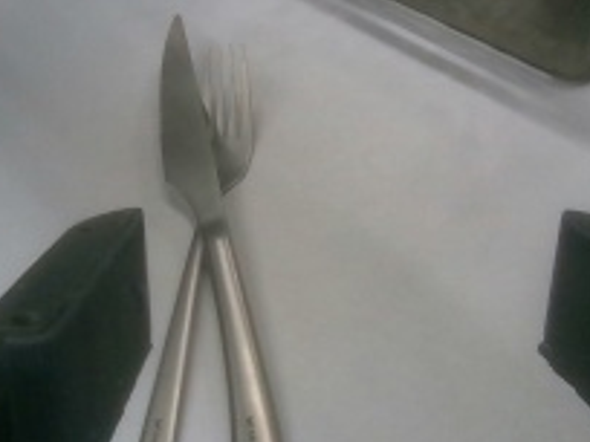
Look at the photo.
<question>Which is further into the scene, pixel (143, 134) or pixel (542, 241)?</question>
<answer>pixel (143, 134)</answer>
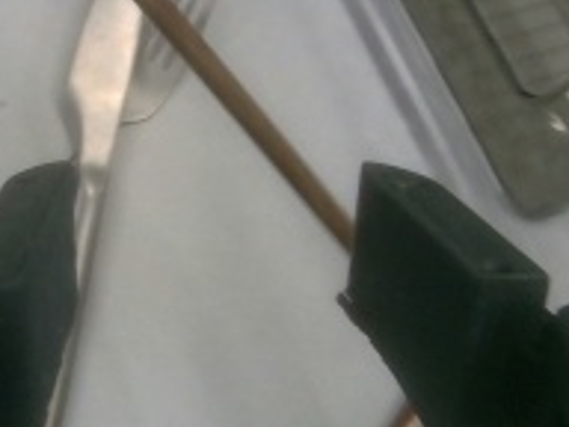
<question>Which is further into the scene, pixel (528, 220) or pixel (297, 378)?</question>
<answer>pixel (528, 220)</answer>
